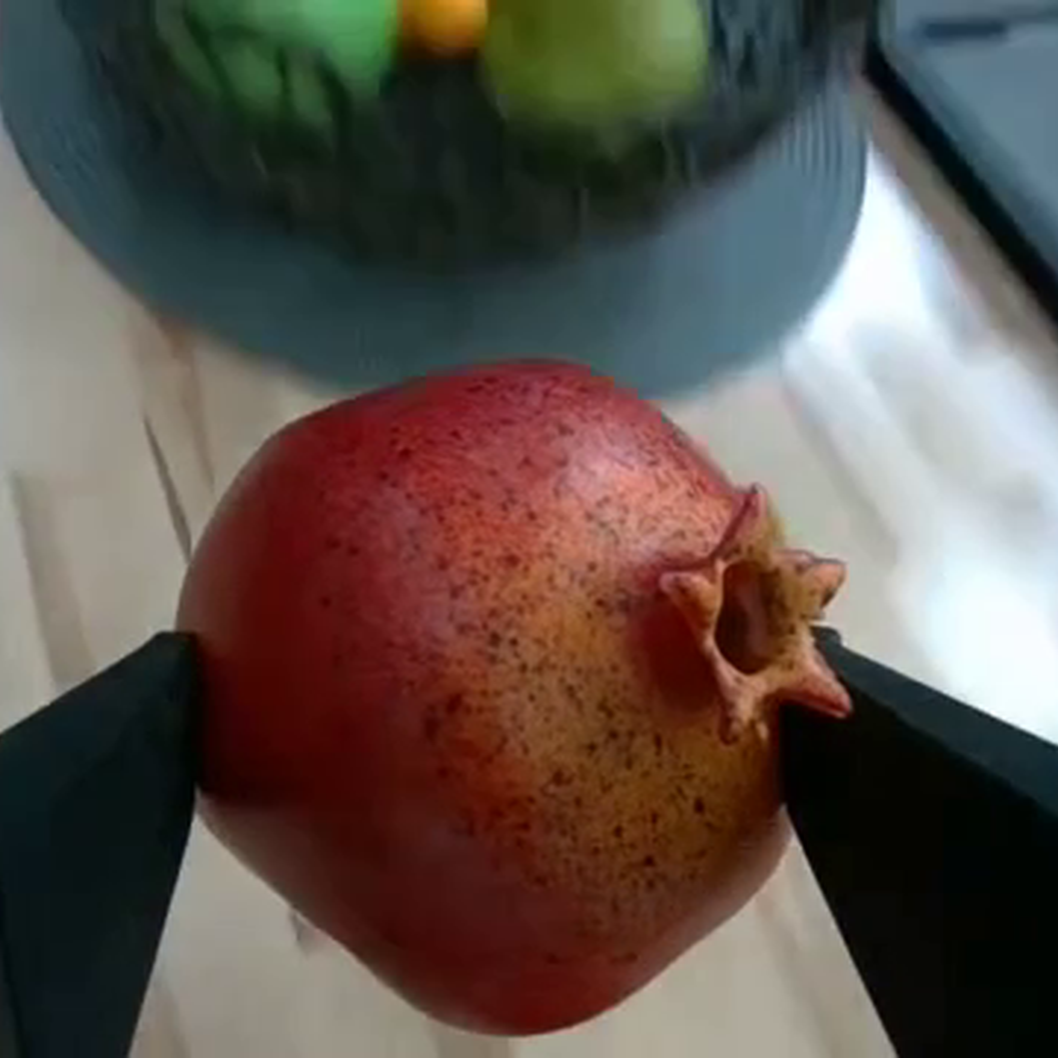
Q1. How wide should I open the fingers to get around the pomegranate (millimeters)? No need to be exact.
A1. 69

Q2. Let me know the depth of the basket. Use millimeters. No need to be exact.
A2. 293

